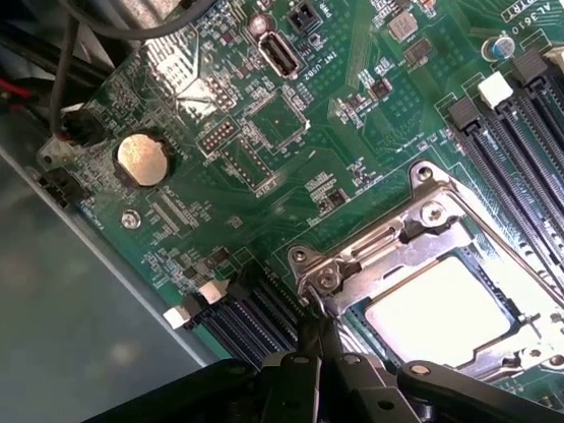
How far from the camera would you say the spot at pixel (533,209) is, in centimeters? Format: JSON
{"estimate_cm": 13.6}
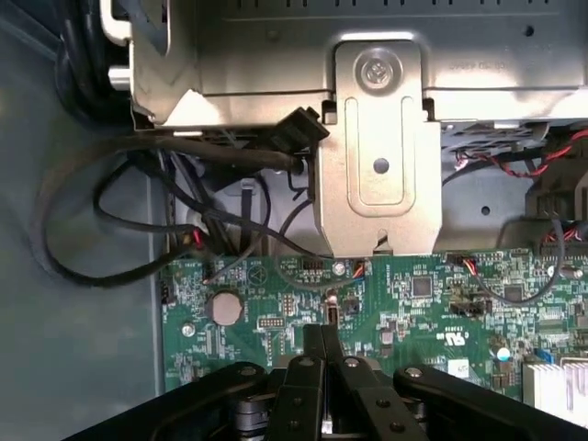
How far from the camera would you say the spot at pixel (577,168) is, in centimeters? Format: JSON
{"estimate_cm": 15.4}
